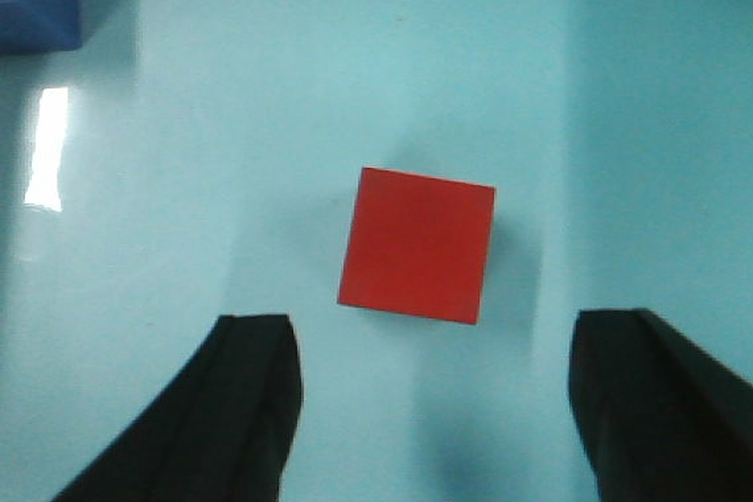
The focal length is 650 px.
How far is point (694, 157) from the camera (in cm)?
21.9
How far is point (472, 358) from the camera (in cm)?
20.3
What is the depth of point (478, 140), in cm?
21.4
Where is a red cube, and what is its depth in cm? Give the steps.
Pixel: (420, 227)
Opposite edges: (407, 314), (428, 177)
Size in the image = sqrt((428 - 407)^2 + (314 - 177)^2) = 139 px
True size: about 3.7 cm
Depth = focal length * true size / size in the image = 650 * 3.7 / 139 = 17.3 cm
